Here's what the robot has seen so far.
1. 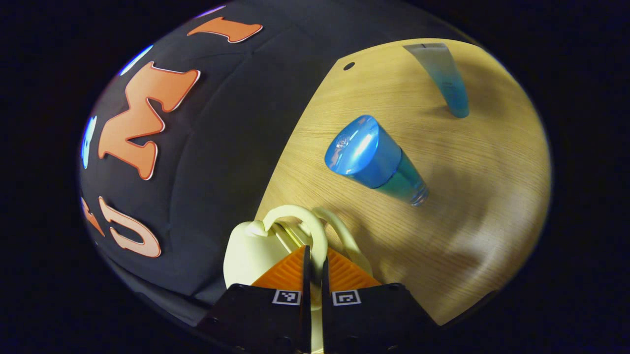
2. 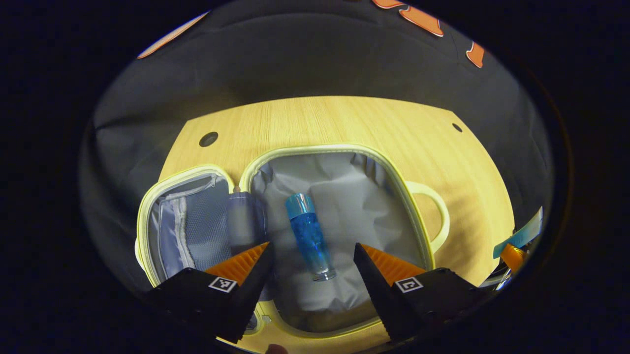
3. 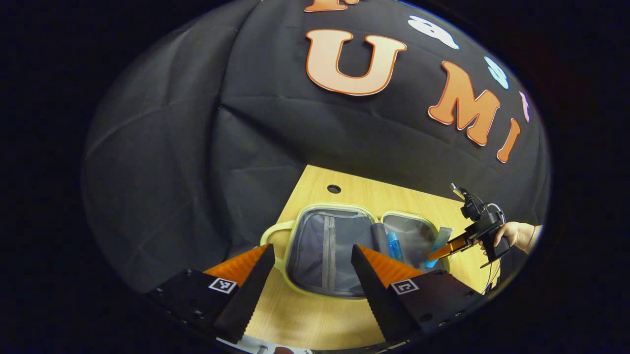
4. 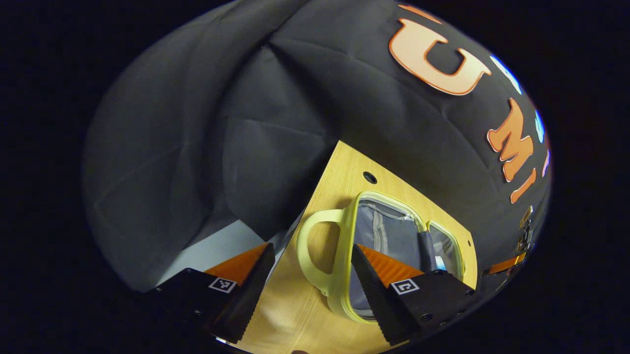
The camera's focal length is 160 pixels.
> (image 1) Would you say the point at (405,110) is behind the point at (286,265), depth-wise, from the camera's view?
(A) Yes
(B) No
A
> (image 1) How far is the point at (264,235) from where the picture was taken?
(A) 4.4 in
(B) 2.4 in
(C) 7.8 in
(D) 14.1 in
C
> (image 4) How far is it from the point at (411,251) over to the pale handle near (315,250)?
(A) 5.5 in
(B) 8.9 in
B
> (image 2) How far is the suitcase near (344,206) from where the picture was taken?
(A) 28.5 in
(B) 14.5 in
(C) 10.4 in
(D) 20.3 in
C
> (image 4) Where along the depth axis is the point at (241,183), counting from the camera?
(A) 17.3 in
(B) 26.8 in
B
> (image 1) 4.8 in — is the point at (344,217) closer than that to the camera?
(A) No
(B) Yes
A
